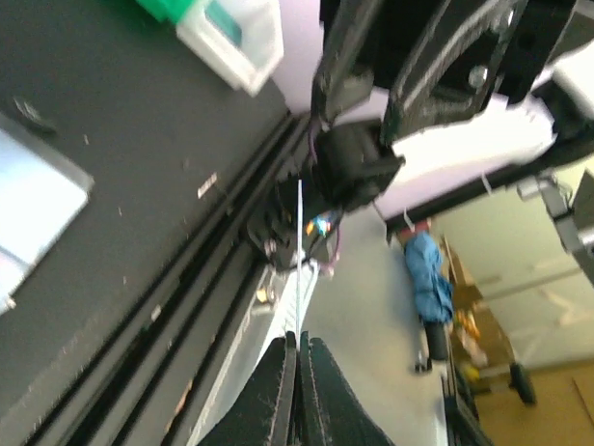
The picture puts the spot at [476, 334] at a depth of 130in.
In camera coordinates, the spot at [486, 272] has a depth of 124in.
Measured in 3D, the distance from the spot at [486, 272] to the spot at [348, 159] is 126in.
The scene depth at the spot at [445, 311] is 28in.
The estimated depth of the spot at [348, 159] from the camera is 15in.
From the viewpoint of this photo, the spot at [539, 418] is 119in away.
